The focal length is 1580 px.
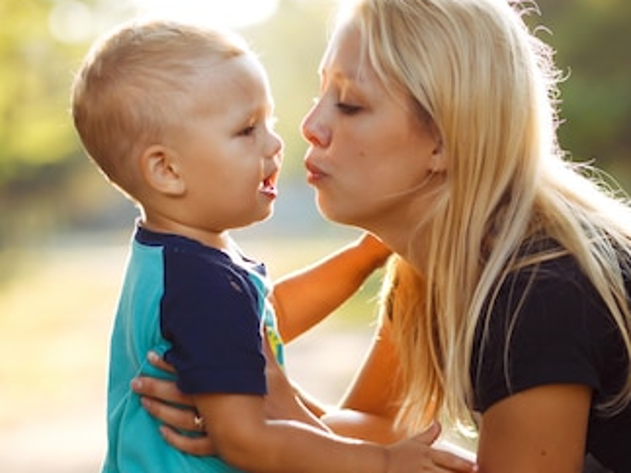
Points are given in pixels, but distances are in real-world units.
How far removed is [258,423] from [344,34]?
72 cm

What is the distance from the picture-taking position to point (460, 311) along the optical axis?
259 centimetres

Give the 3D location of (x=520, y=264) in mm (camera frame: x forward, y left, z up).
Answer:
(2471, -321, -44)

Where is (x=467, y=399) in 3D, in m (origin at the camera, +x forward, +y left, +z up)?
(2.55, -0.25, -0.26)

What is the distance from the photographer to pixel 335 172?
2774 millimetres

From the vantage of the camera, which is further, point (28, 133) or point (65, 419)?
point (28, 133)

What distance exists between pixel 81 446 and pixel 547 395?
9.40 m

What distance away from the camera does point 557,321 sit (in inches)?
94.6

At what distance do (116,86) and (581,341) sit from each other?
2.95ft

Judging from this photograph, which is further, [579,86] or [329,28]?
[579,86]

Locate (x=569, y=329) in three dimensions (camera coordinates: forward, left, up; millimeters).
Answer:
(2401, -386, -141)

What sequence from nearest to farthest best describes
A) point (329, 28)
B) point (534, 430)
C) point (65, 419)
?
point (534, 430), point (329, 28), point (65, 419)

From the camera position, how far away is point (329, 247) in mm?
51918

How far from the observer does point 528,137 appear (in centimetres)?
264

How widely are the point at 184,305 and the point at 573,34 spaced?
3296cm

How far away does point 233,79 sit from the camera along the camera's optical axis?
269 cm

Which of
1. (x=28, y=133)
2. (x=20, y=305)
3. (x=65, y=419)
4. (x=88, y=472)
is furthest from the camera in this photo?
(x=28, y=133)

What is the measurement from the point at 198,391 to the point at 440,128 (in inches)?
23.7

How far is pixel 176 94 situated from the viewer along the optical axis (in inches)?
105

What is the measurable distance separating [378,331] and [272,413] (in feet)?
2.31

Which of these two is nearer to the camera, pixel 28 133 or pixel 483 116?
pixel 483 116

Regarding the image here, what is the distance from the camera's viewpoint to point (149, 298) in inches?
103

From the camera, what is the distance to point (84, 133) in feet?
9.13
